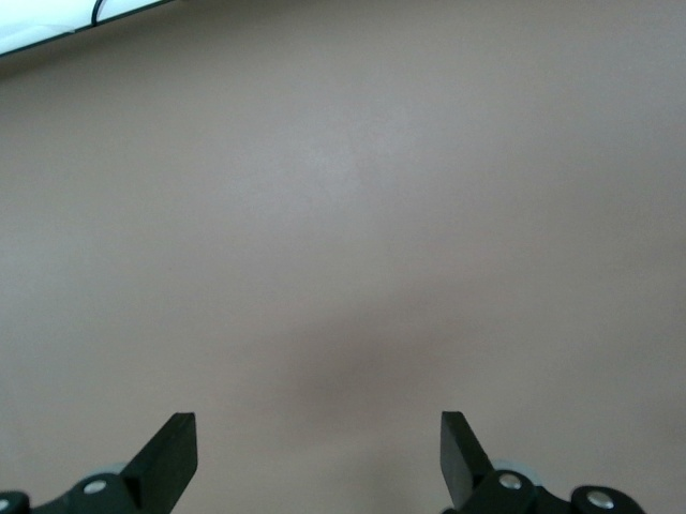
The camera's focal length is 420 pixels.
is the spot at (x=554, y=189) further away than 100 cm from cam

no

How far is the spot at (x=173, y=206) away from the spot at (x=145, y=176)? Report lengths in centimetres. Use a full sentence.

Between the spot at (x=173, y=206) and the spot at (x=145, y=176), the distance is 6.0 cm.

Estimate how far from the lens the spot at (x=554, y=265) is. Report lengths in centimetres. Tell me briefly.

The camera depth at the spot at (x=554, y=265) is 61.7 cm.

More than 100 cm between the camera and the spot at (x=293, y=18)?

no

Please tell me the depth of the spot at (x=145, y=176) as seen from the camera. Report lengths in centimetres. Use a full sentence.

Relative to the camera, the spot at (x=145, y=176) sits at a depth of 61.5 cm.

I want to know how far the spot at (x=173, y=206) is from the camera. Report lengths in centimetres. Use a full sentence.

Relative to the camera, the spot at (x=173, y=206) sits at a depth of 61.9 cm.

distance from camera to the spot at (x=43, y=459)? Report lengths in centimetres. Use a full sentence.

The estimated depth of the spot at (x=43, y=459) from the camera is 66.9 cm.

